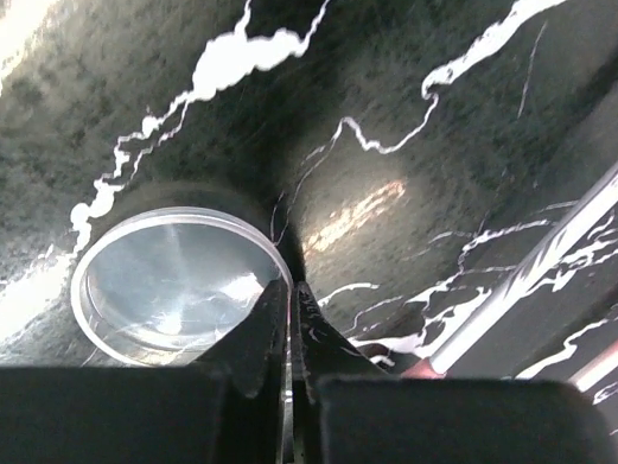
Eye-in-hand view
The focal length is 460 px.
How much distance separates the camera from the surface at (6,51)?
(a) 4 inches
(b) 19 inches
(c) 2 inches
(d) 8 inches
(a) 4 inches
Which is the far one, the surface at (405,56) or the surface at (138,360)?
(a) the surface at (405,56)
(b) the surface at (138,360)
(b) the surface at (138,360)
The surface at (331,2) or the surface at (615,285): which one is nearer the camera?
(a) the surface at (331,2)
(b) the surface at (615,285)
(a) the surface at (331,2)
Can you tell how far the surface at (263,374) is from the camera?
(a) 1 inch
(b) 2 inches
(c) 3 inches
(c) 3 inches
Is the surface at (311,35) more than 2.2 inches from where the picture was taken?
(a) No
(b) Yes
(b) Yes
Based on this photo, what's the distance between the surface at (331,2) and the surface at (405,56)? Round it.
1 inch
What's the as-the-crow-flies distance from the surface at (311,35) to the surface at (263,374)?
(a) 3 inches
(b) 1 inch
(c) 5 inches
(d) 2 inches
(a) 3 inches
